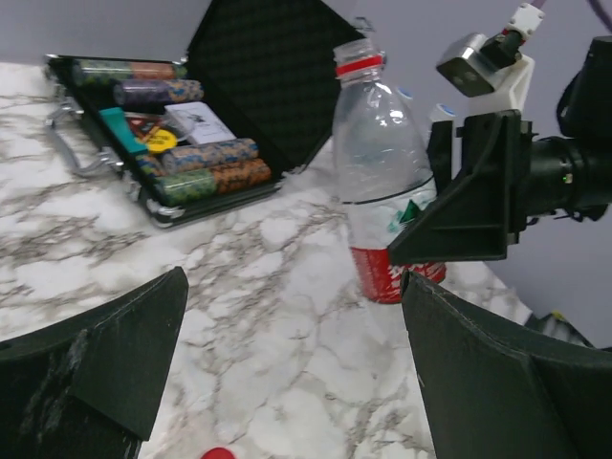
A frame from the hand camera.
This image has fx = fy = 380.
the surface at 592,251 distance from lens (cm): 65.9
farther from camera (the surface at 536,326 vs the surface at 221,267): surface at 536,326
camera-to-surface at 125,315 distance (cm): 10.1
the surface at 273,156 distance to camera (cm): 56.2
